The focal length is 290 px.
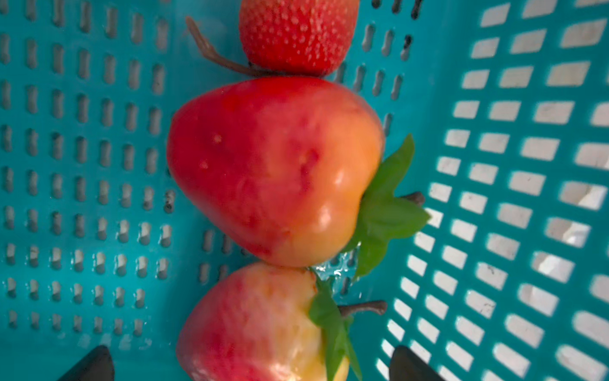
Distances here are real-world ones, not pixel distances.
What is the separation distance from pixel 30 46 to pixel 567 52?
0.177 metres

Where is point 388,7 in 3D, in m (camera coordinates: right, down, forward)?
(0.032, -0.069, 0.127)

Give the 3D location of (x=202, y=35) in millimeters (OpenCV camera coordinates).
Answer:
(-39, -55, 107)

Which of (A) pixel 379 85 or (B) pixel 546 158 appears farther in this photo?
(A) pixel 379 85

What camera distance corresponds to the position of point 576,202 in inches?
3.91

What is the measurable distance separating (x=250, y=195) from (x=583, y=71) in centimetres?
10.2

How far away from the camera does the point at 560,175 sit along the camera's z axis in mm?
102

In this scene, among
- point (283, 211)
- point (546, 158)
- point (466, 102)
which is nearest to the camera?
point (283, 211)

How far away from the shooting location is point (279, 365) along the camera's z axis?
0.306ft

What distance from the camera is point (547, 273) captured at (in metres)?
0.104

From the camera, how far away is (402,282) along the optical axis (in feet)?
0.480

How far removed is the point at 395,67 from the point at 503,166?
0.179 feet

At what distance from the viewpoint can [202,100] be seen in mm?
96

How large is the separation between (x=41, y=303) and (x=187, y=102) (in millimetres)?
107

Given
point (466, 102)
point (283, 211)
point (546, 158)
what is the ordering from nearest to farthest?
point (283, 211), point (546, 158), point (466, 102)

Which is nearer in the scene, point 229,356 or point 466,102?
point 229,356

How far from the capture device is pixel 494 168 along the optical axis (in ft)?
0.391

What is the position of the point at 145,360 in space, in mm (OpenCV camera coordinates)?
(-77, 77, 127)

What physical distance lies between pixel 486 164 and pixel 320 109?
71 millimetres

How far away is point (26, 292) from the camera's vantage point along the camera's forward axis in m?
0.108

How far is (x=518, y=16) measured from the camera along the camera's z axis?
115 mm

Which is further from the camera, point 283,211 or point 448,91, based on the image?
point 448,91

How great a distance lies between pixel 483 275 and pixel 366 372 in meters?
0.075
